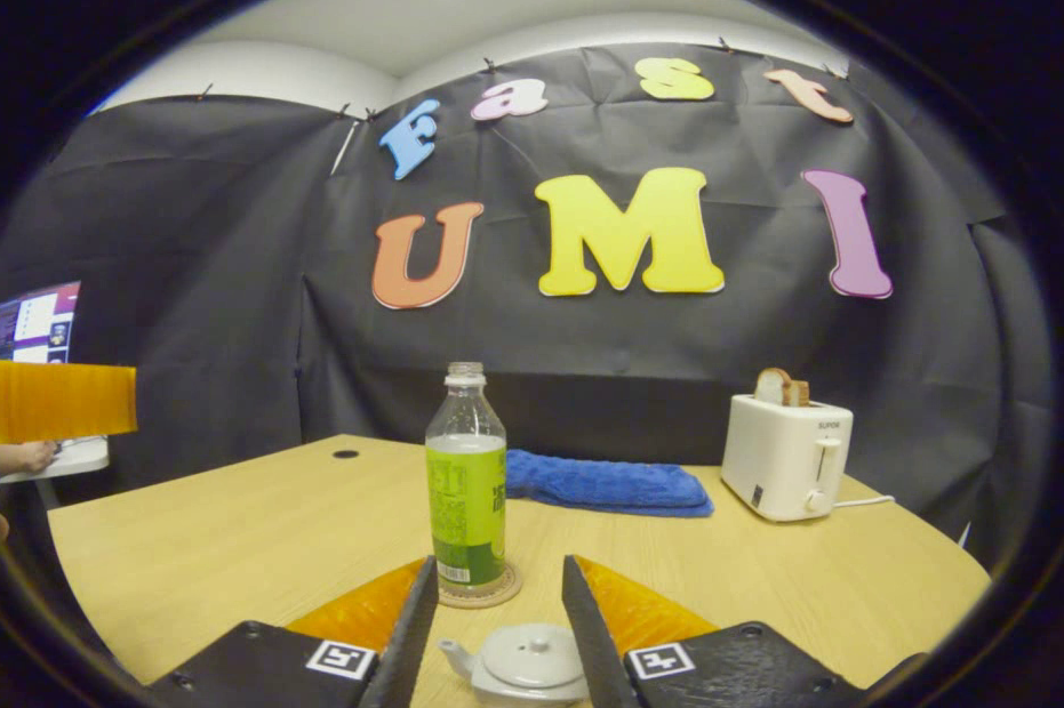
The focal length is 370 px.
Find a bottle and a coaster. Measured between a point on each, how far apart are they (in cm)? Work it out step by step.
Bottle: pixel (463, 432), depth: about 25.9 cm
Coaster: pixel (479, 597), depth: about 27.1 cm
Difference in the image plane: about 16.5 cm
Depth difference = 27.1 - 25.9 = 1.2 cm
Straight-line distance = sqrt(difference in the image plane^2 + depth difference^2) = sqrt(16.5^2 + 1.2^2) = 16.5 cm
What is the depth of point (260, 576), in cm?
25.8
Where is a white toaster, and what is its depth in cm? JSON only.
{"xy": [783, 463], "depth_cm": 35.0}
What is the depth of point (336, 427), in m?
0.927
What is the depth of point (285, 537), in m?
0.347
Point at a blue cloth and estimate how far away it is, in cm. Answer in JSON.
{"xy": [575, 483], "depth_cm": 53.2}
